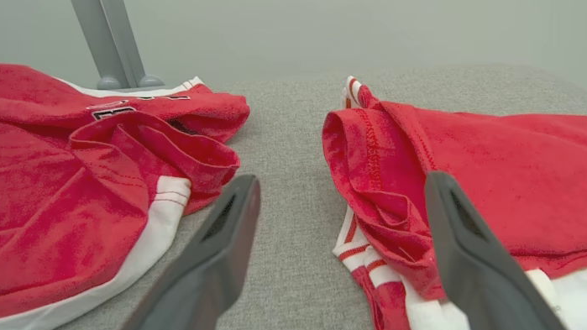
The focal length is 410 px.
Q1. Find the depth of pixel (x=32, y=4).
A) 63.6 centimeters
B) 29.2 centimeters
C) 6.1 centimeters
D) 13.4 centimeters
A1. A) 63.6 centimeters

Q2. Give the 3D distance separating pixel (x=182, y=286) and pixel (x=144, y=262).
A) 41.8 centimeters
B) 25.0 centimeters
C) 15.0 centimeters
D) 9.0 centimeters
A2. C) 15.0 centimeters

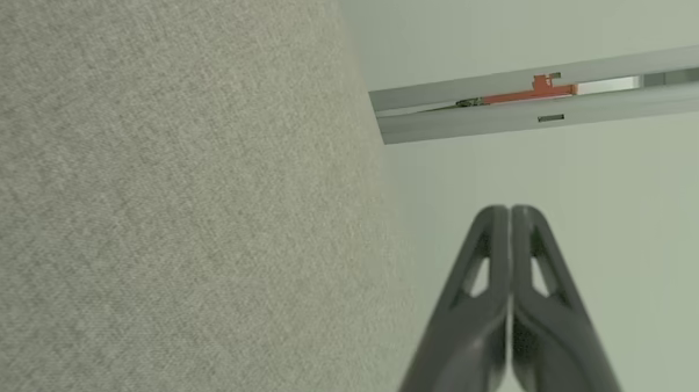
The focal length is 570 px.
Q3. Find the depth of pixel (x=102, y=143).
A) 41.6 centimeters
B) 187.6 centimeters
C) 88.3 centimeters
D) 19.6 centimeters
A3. D) 19.6 centimeters

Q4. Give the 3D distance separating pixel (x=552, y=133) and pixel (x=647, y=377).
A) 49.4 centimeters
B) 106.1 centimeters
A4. A) 49.4 centimeters

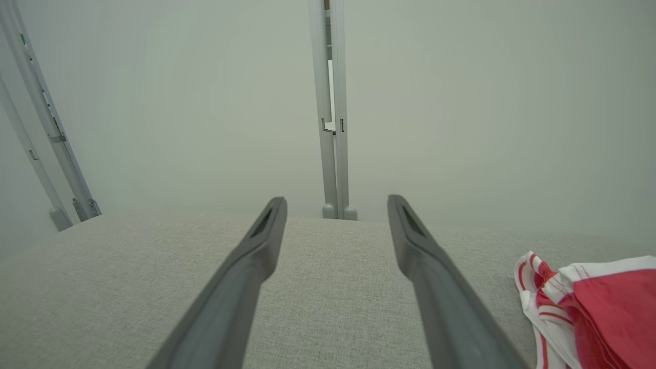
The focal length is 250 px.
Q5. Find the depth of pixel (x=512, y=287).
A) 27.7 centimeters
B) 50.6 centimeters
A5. A) 27.7 centimeters

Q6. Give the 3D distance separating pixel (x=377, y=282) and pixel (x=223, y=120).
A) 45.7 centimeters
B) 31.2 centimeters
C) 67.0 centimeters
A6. C) 67.0 centimeters

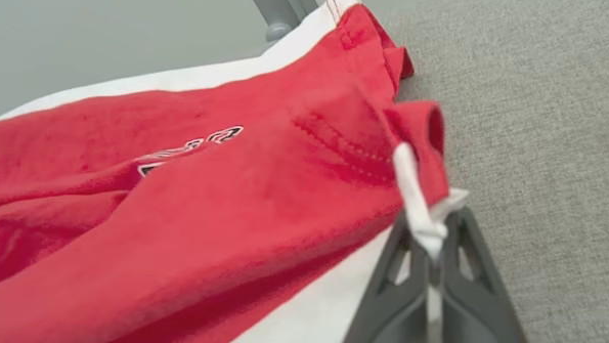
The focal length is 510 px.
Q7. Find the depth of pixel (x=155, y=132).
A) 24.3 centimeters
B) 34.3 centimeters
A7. A) 24.3 centimeters

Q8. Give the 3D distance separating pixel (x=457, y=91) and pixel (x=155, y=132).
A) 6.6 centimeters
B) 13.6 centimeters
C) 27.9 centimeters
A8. B) 13.6 centimeters

